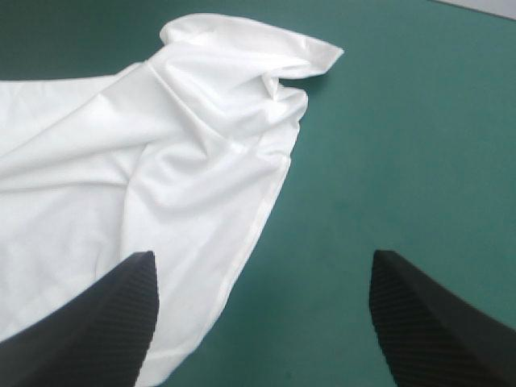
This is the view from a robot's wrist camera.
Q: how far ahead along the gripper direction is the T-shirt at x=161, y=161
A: Looks like 21.7 centimetres.
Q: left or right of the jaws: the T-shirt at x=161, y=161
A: Looks like left.
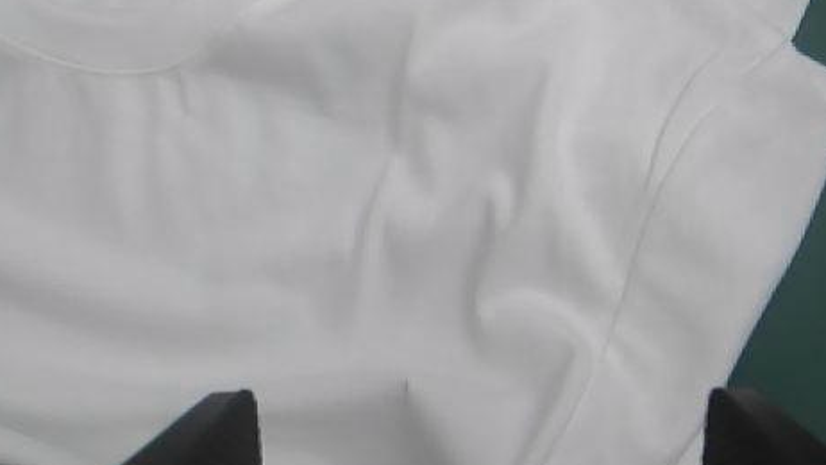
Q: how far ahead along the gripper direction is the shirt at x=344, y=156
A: Looks like 19.5 centimetres.
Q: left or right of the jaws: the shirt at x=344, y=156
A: Looks like left.
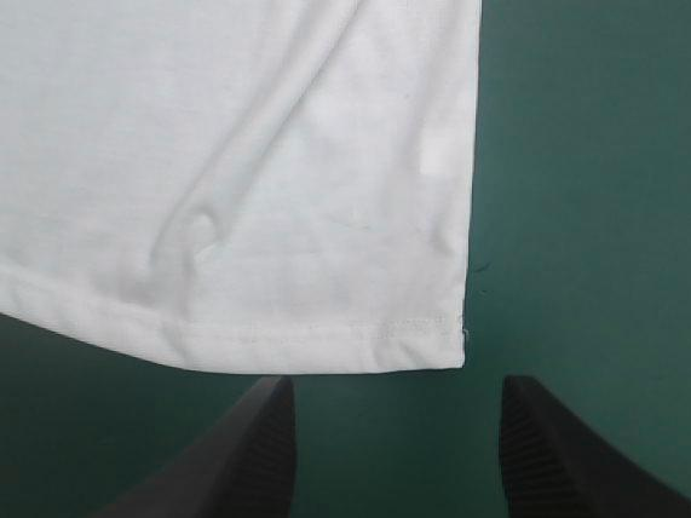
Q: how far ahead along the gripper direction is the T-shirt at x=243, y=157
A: Looks like 16.4 centimetres.
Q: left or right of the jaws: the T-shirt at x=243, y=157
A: Looks like left.
